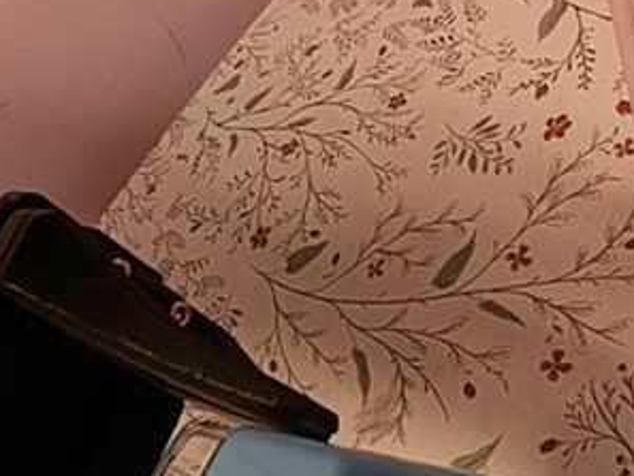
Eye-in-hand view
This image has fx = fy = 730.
Query: Is the point at (x=80, y=80) nearer the camera than the point at (x=415, y=310) is? Answer yes or no.
Result: No.
Query: which one is more distant the point at (x=37, y=122) or the point at (x=592, y=385)
Tell me briefly.
Result: Looks like the point at (x=37, y=122).
Query: checking depth order, the point at (x=410, y=41) or the point at (x=526, y=214) nearer the camera? Tell me briefly.
Result: That would be the point at (x=526, y=214).
Query: please estimate depth for the point at (x=272, y=161)
A rough figure will do. Tell me briefly.
Result: Its depth is about 522 mm.
